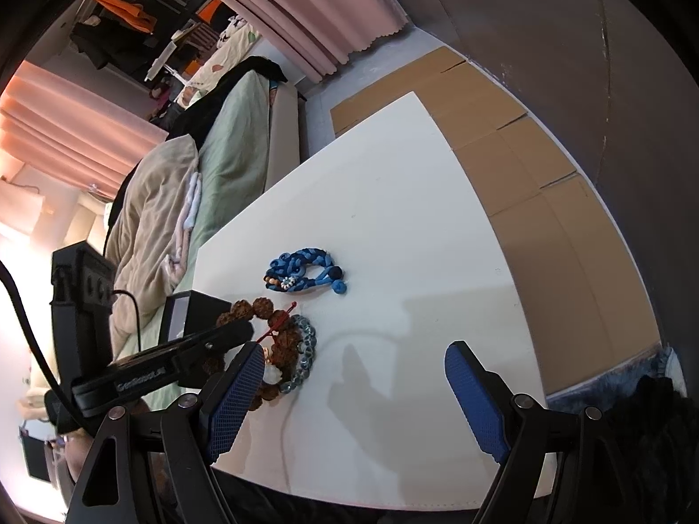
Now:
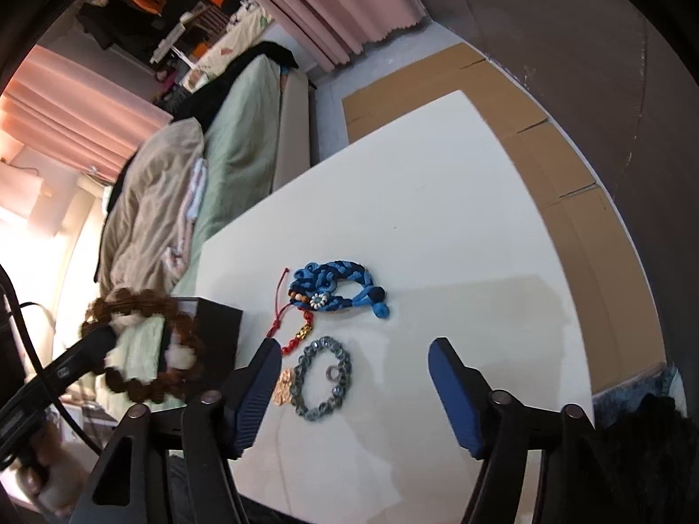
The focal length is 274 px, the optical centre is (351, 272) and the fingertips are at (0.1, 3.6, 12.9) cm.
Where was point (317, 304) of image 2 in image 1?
[287, 285]
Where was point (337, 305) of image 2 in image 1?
[302, 285]
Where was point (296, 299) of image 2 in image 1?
[270, 283]
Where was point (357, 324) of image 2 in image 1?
[320, 301]
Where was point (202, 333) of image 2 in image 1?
[195, 324]
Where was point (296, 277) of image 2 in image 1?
[272, 265]
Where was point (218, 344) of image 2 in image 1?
[209, 333]
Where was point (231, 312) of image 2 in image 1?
[222, 304]
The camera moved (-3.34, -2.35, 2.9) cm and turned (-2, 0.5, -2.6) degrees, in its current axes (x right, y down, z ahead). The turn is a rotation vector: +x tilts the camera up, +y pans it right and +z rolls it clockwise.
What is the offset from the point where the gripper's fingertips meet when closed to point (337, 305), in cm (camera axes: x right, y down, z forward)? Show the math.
Match in image 1: (302, 285)
Lens distortion: small
With the camera's turn undone = (302, 285) rotated by (2, -0.5, 2.6) degrees = (299, 273)
Shift in x = 299 - 337 = -38 px
Pixels from centre = 299 - 351 = -52 px
Depth = (focal length * move right - pixels from centre * move ahead) / shift = (274 * (-3.34) - (-52) * 2.9) / (-38) = (-915.16 - (-150.8)) / (-38) = -764.36 / (-38) = 20.1 cm
Right of the camera = (x - centre x) * depth / focal length = (337 - 351) * 20.1 / 274 = -1.0 cm
Down from the camera = (y - centre y) * depth / focal length = (305 - 272) * 20.1 / 274 = 2.4 cm
Offset = (right, down, depth) - fingertips = (-1.0, 2.4, 20.1) - (0.1, 3.6, 12.9) = (-1.1, -1.2, 7.2) cm
Would the fingertips close on that exact spot? no
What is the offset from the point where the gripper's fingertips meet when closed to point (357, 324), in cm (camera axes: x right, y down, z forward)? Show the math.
Match in image 1: (320, 301)
Lens distortion: small
With the camera's turn undone = (320, 301) rotated by (2, -0.5, 2.6) degrees = (317, 290)
Shift in x = 317 - 357 = -40 px
Pixels from centre = 317 - 351 = -34 px
Depth = (focal length * move right - pixels from centre * move ahead) / shift = (274 * (-3.34) - (-34) * 2.9) / (-40) = (-915.16 - (-98.6)) / (-40) = -816.56 / (-40) = 20.4 cm
Right of the camera = (x - centre x) * depth / focal length = (357 - 351) * 20.4 / 274 = 0.4 cm
Down from the camera = (y - centre y) * depth / focal length = (324 - 272) * 20.4 / 274 = 3.9 cm
Offset = (right, down, depth) - fingertips = (0.4, 3.9, 20.4) - (0.1, 3.6, 12.9) = (0.3, 0.3, 7.5) cm
Would the fingertips close on that exact spot? no
